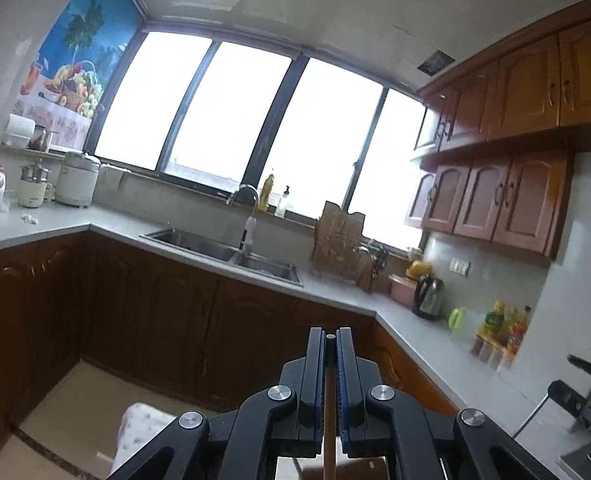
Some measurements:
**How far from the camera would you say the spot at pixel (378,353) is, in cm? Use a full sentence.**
The camera sees the spot at pixel (378,353) at a depth of 102.5 centimeters.

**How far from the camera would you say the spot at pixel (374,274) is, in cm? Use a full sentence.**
The camera sees the spot at pixel (374,274) at a depth of 156.4 centimeters.

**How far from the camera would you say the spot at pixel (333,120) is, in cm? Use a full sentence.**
The camera sees the spot at pixel (333,120) at a depth of 173.8 centimeters.

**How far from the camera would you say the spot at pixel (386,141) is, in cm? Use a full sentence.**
The camera sees the spot at pixel (386,141) at a depth of 179.0 centimeters.

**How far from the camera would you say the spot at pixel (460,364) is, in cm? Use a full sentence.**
The camera sees the spot at pixel (460,364) at a depth of 77.2 centimeters.

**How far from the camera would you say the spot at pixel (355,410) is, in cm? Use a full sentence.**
The camera sees the spot at pixel (355,410) at a depth of 7.3 centimeters.

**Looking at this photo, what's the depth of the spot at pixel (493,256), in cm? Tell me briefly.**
The depth at the spot at pixel (493,256) is 112.2 centimeters.

